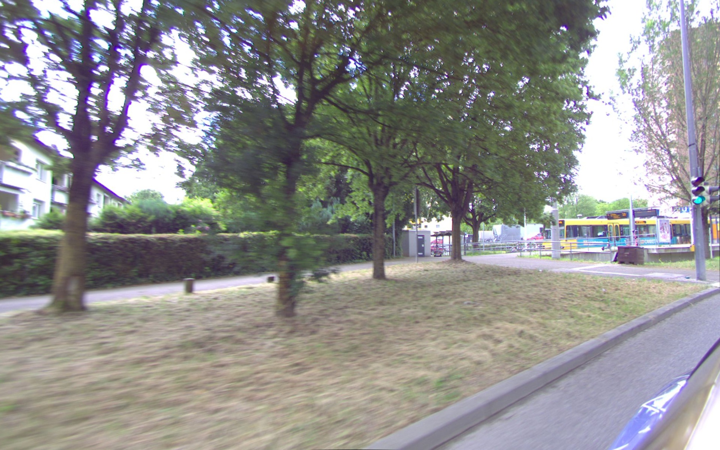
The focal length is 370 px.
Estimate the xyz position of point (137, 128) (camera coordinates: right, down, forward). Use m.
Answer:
(-4.65, -1.90, 7.94)

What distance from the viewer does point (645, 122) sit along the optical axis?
17224 mm

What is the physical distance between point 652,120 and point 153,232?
2199cm

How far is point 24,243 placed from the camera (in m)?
9.84

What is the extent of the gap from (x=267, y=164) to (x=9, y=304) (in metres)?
7.28

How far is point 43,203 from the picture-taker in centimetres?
2698

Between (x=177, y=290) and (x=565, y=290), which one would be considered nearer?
(x=565, y=290)

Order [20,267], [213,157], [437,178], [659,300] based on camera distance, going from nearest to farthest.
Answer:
[213,157] → [659,300] → [20,267] → [437,178]

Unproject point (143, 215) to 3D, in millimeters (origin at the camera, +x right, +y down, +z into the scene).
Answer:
(-7604, -193, 13379)

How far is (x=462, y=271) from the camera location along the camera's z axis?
37.2 feet

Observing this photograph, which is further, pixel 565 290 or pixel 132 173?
pixel 132 173

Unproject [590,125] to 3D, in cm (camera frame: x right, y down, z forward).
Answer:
(920, -359, 1454)

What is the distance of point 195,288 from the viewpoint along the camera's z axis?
1010cm

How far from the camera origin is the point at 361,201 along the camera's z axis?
1275 centimetres

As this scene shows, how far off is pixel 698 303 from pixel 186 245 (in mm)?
13524

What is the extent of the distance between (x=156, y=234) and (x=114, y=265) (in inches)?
57.9

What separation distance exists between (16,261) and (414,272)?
10.7 meters

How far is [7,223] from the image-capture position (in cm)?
1035

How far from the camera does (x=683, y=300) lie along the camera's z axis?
23.3ft

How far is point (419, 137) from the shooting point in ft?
20.0

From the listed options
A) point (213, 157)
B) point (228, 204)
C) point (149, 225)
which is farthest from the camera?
point (149, 225)

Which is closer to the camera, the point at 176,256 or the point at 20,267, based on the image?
the point at 20,267

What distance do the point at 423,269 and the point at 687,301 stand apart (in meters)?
6.52
